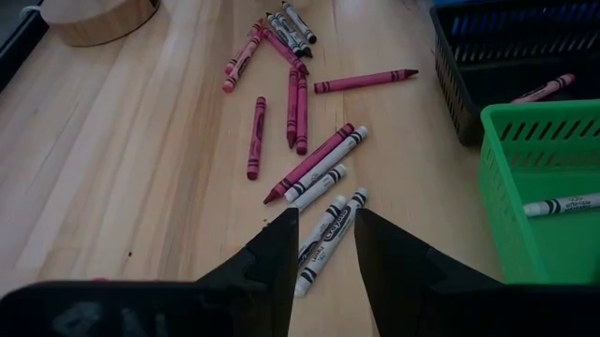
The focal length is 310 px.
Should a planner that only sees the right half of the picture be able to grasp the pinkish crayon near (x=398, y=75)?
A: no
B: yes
B

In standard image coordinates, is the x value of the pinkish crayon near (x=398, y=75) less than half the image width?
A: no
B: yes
A

